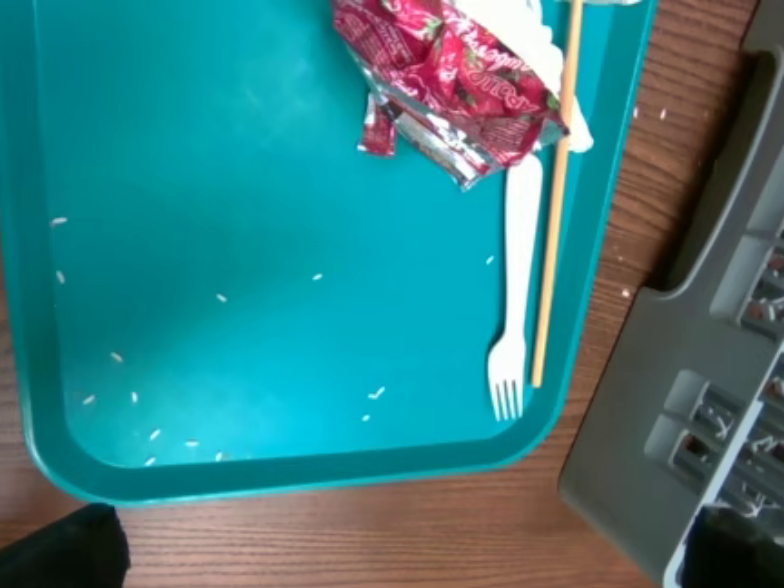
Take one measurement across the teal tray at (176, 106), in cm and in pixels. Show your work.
True size ≈ 30.0 cm
Edge pixels: (2, 252), (597, 252)
Size in pixels = 597 − 2 = 595 px
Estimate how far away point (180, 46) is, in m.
0.251
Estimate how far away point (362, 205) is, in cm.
30.3
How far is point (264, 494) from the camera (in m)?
0.350
